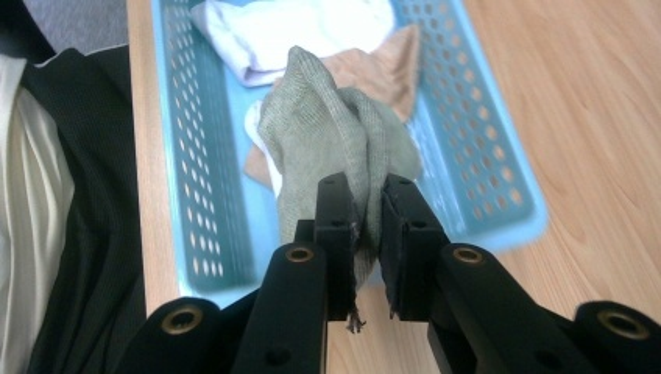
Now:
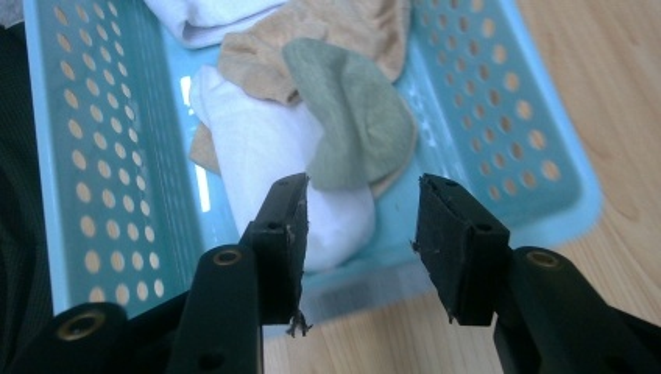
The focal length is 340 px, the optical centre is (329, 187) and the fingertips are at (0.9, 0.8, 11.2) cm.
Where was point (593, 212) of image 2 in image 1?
[542, 224]
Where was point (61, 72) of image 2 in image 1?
[175, 103]
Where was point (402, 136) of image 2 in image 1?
[410, 165]
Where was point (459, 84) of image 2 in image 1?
[454, 130]
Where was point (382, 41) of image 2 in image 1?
[397, 92]
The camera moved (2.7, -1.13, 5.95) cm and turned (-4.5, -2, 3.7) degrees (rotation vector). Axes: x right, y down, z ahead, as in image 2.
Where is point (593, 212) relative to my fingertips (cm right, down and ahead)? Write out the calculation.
Same point in image 1: (542, 224)
Lens distortion: small
Corrected for the turn = (542, 224) rotated by (4.5, 2, -3.7) degrees = (559, 183)
Disparity in x = 559 - 593 = -34 px
Pixels from centre = 559 - 329 = 230 px
Depth = (focal length * move right - pixels from centre * move ahead) / disparity = (340 * 2.7 - 230 * 5.95) / (-34) = (918 - 1368.5) / (-34) = -450.5 / (-34) = 13.2 cm
Right of the camera ≈ 10.4 cm
Down from the camera ≈ 1.0 cm
From the fingertips = (right, down, depth) - fingertips = (10.4, 1.0, 13.2) - (0.9, 0.8, 11.2) = (9.5, 0.2, 2.0) cm
If I closed now, would that point be between the fingertips? no
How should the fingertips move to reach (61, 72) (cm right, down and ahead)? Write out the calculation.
Same point in image 1: (175, 103)
Lens distortion: small
Corrected for the turn = (175, 103) rotated by (4.5, 2, -3.7) degrees = (180, 86)
Disparity in x = 180 - 61 = 119 px
Pixels from centre = 180 - 329 = -149 px
Depth = (focal length * move right - pixels from centre * move ahead) / disparity = (340 * 2.7 - (-149) * 5.95) / 119 = (918 - (-886.55)) / 119 = 1804.55 / 119 = 15.2 cm
Right of the camera = (x - centre x) * depth / focal length = (61 - 329) * 15.2 / 340 = -12.0 cm
Down from the camera = (y - centre y) * depth / focal length = (72 - 187) * 15.2 / 340 = -5.1 cm
From the fingertips = (right, down, depth) - fingertips = (-12.0, -5.1, 15.2) - (0.9, 0.8, 11.2) = (-12.9, -5.9, 4.0) cm
If I closed now, would that point be between the fingertips? no
